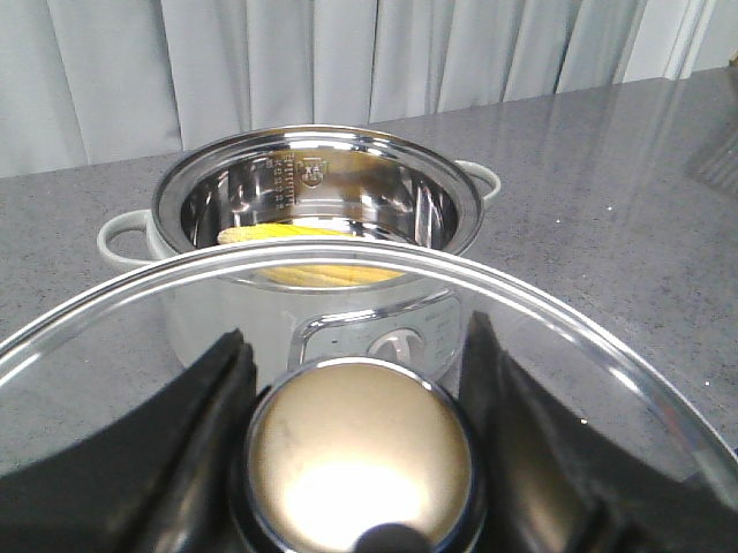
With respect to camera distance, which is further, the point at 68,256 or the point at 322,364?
the point at 68,256

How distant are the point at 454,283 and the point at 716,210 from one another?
0.637m

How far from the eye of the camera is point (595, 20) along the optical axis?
0.978 meters

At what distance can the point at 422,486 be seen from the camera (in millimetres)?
88

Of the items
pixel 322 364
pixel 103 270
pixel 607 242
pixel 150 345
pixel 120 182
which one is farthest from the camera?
pixel 120 182

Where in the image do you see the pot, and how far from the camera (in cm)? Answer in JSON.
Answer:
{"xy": [317, 247], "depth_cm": 19.7}

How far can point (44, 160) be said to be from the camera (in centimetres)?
68.3

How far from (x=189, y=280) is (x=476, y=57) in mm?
817

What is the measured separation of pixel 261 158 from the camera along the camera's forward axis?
0.487m

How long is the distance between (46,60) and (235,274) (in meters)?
0.558

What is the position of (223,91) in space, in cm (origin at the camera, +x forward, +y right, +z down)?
(73.5, -19.0, -20.7)

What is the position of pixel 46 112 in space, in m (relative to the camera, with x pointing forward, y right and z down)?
(0.651, -0.369, -0.158)

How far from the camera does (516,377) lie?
0.098 metres

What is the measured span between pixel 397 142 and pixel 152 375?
271 millimetres

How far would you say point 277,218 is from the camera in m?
0.512

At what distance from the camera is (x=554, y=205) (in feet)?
2.260

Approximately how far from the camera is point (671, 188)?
2.435ft

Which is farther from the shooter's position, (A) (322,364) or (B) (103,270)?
(B) (103,270)

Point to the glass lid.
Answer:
[554, 334]
